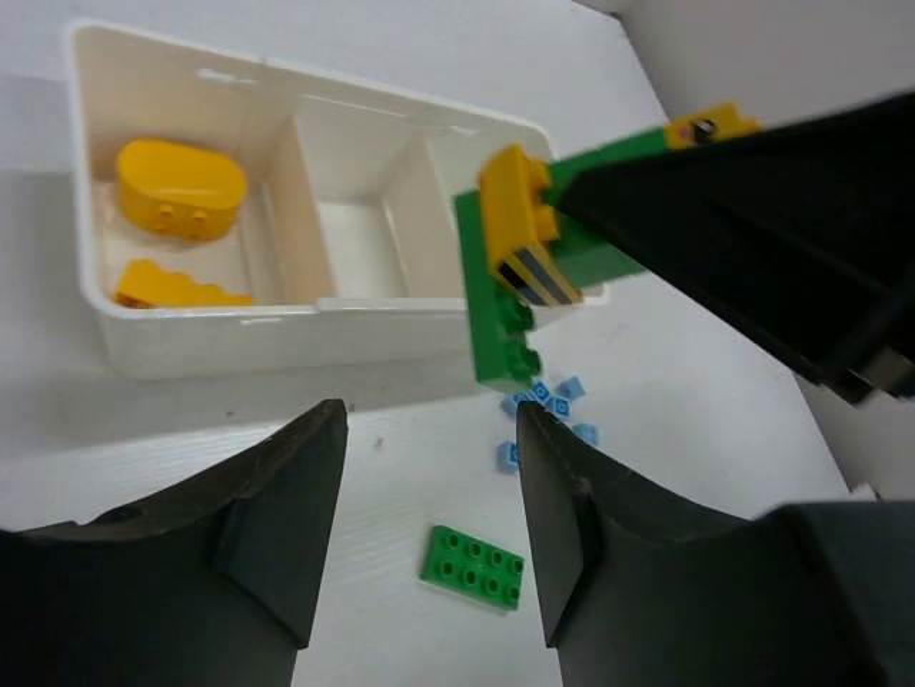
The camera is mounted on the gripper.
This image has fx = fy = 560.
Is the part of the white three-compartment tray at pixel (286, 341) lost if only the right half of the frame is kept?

Yes.

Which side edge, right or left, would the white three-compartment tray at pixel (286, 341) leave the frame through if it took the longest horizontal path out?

Right.

